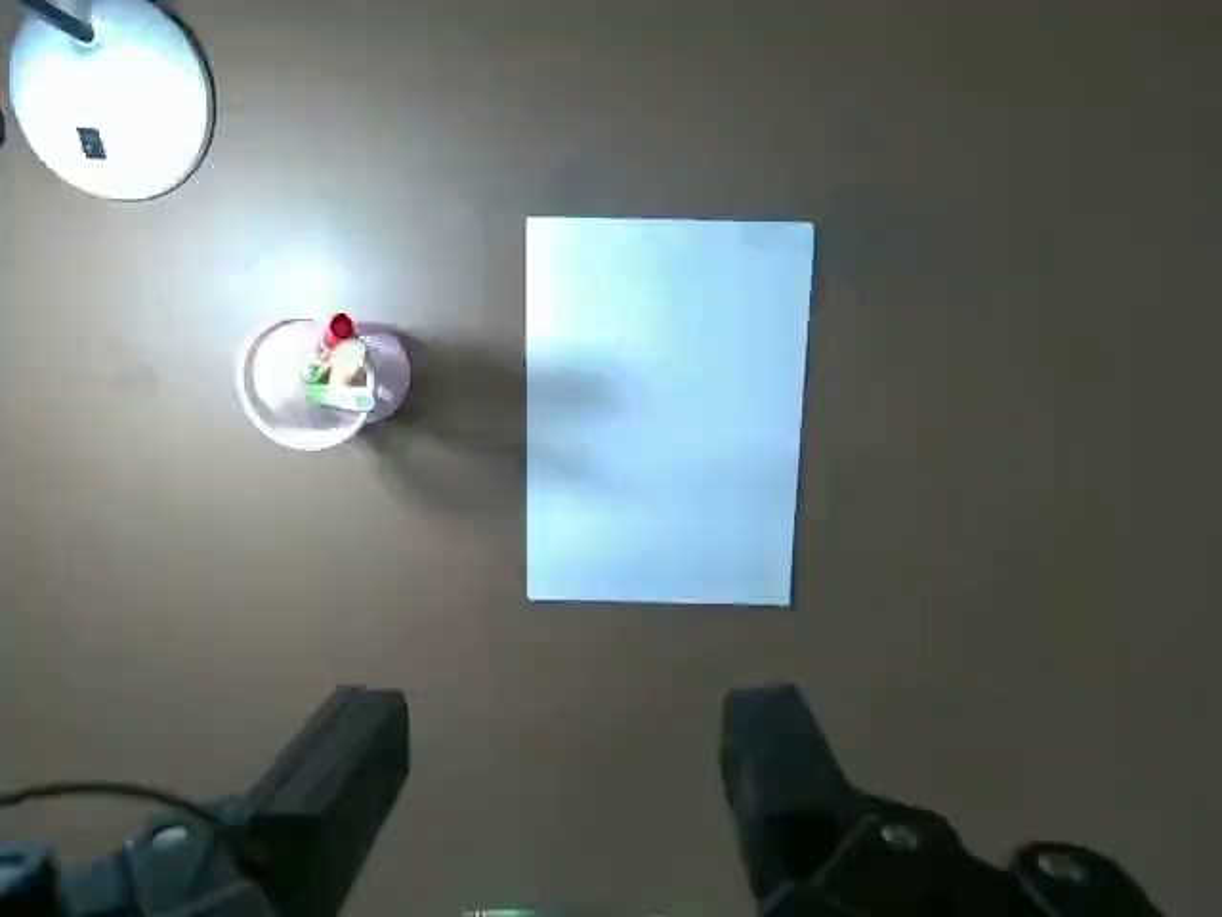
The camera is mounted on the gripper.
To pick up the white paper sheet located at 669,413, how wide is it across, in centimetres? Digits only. 21.2
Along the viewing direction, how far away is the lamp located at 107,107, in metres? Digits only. 0.508
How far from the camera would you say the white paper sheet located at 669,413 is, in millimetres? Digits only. 572
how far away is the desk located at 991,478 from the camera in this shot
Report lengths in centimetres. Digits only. 58.1
